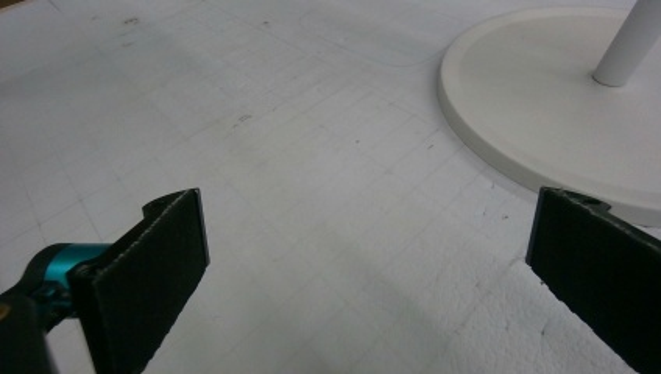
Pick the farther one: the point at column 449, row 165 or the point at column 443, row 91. the point at column 443, row 91
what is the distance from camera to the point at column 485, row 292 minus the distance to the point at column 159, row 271 about 7.7 centimeters
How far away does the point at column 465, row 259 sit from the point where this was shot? about 15.6 centimeters
